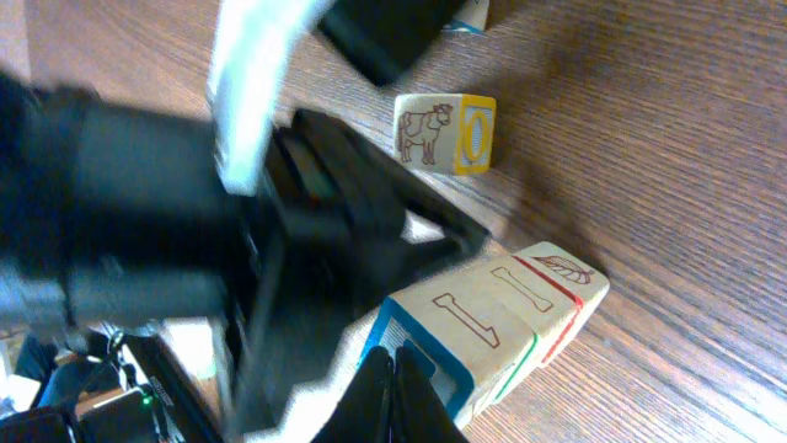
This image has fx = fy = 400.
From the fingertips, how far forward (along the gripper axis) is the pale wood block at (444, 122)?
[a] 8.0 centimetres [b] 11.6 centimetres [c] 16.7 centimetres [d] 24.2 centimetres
[a] 8.0 centimetres
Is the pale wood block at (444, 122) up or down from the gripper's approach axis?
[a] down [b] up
[b] up
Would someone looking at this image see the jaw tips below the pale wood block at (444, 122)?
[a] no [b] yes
[b] yes
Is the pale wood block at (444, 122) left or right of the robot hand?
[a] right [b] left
[a] right
